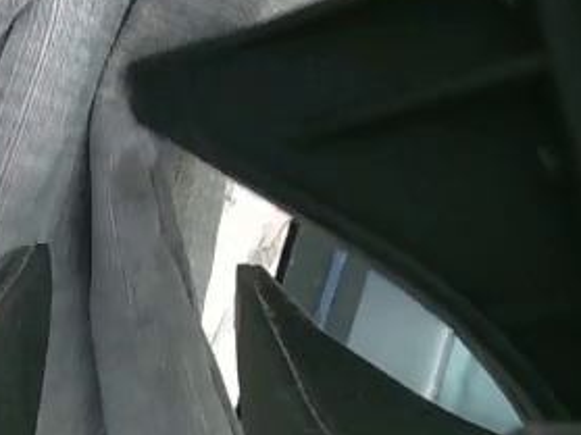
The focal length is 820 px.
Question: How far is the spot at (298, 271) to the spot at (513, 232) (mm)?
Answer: 218 mm

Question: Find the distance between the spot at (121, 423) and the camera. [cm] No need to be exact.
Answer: 18 cm

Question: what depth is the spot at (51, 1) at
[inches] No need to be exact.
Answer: 6 in

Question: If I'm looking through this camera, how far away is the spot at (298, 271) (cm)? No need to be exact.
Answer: 35 cm

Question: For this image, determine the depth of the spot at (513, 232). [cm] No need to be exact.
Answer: 14 cm

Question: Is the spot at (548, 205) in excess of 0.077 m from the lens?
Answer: yep

